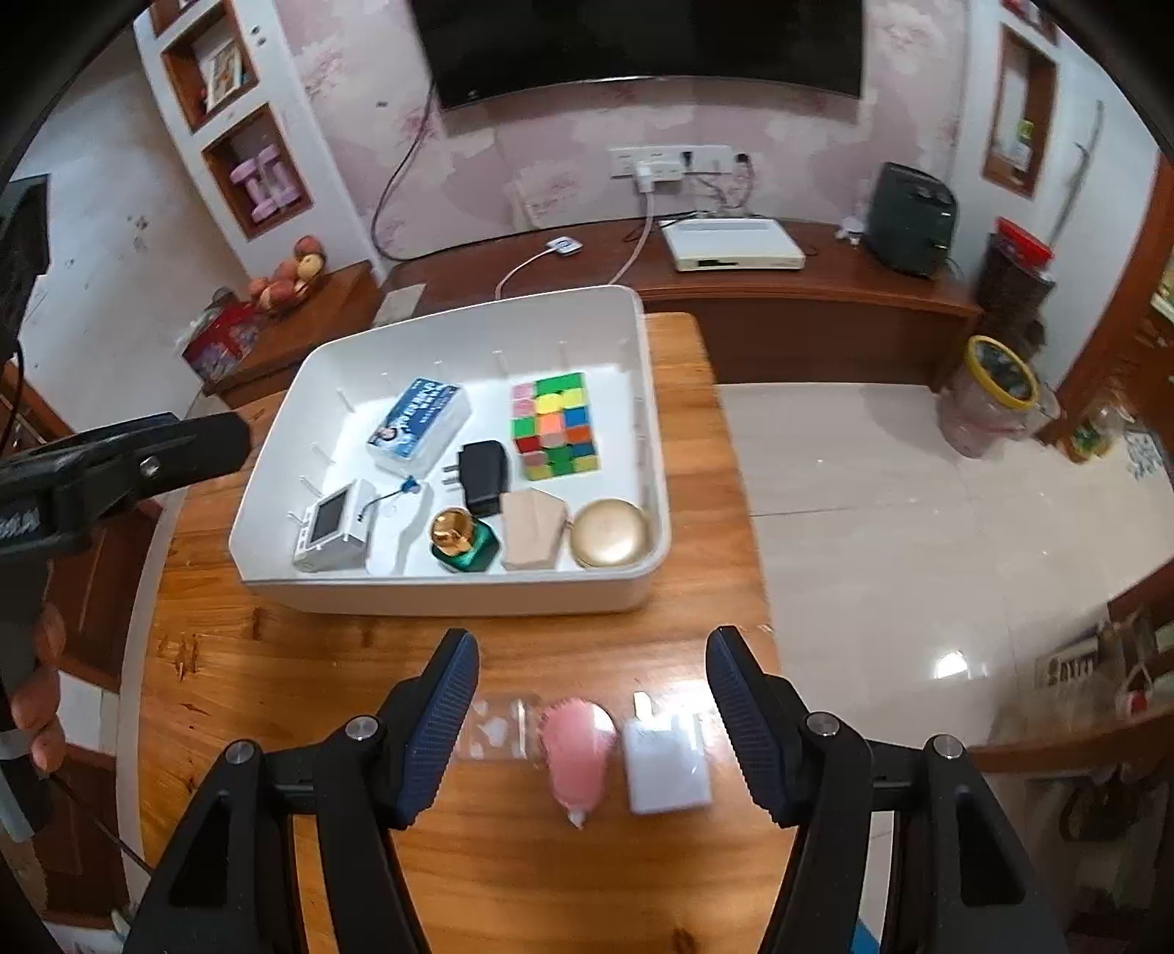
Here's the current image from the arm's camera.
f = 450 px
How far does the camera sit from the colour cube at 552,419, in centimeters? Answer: The z-distance from the camera to the colour cube at 552,419 is 29.7 cm.
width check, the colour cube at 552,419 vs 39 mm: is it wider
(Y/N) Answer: Y.
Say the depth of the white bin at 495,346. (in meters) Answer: The estimated depth of the white bin at 495,346 from the camera is 0.364 m.
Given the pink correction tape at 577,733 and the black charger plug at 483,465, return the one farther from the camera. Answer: Of the pair the pink correction tape at 577,733 and the black charger plug at 483,465, the one farther out is the black charger plug.
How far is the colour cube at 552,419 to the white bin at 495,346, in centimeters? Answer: Taking depth into account, the colour cube at 552,419 and the white bin at 495,346 are 12.0 cm apart.
